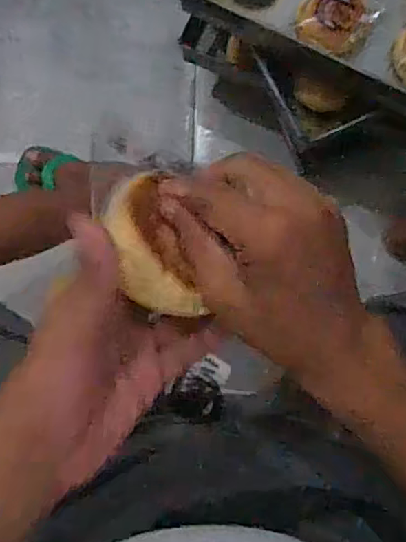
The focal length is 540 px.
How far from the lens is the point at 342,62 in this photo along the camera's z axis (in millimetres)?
699

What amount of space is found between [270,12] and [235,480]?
1.964ft

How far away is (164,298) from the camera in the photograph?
0.31 metres

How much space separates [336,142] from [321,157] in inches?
1.34

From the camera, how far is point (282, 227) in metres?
0.27

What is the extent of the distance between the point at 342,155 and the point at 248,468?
0.59m

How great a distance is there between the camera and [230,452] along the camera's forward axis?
0.43 metres

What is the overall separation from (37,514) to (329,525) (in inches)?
7.32

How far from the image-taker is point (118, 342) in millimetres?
324

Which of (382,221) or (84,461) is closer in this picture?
(84,461)

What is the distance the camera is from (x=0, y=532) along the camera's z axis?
0.30m

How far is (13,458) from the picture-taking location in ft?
0.97

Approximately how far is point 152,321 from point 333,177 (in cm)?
61.5

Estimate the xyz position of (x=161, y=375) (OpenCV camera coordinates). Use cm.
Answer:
(-2.4, 6.3, 34.3)

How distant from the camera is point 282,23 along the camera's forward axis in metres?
0.70

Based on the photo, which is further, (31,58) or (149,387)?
(31,58)

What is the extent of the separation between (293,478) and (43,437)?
0.614 ft

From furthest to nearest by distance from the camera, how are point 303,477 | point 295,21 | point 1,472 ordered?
point 295,21 > point 303,477 > point 1,472

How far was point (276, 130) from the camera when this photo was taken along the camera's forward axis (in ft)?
3.00

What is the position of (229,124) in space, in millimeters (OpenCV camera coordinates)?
(48, -265, 941)

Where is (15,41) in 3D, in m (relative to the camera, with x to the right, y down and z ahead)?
(-0.342, -0.421, 0.974)

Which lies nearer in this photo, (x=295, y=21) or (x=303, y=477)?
(x=303, y=477)

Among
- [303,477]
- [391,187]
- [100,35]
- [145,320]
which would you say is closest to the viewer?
[145,320]
